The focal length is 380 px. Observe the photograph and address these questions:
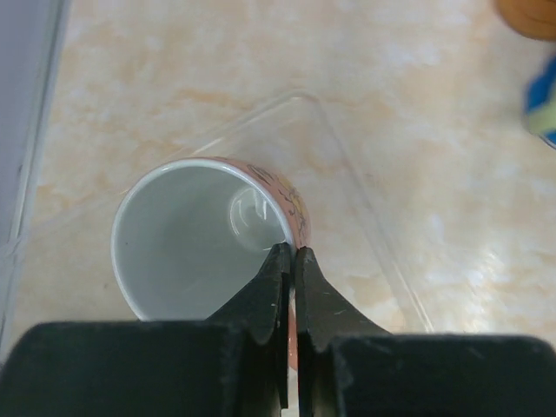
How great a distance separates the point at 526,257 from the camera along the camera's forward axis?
297 mm

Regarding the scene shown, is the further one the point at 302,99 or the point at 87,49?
the point at 87,49

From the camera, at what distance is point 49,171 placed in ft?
1.187

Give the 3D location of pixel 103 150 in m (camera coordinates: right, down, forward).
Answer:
(-0.161, -0.054, 0.353)

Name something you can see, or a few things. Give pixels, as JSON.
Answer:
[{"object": "clear plastic tray", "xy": [326, 184]}]

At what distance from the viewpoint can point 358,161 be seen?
317 mm

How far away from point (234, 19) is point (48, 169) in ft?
0.736

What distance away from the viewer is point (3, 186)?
0.405 meters

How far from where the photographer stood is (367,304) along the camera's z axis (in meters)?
0.318

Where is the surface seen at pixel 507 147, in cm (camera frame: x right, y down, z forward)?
(18.8, -5.0, 29.8)

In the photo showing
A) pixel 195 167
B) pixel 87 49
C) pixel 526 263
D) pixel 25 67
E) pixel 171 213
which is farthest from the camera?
pixel 25 67

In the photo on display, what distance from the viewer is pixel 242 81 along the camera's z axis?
1.085ft

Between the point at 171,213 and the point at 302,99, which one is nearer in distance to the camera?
the point at 171,213

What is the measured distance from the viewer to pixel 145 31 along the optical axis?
344 mm

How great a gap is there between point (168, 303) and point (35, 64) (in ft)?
1.220

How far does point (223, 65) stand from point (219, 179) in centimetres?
17.5

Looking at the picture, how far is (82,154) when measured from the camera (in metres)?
0.356

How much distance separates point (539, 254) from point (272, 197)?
0.269 meters
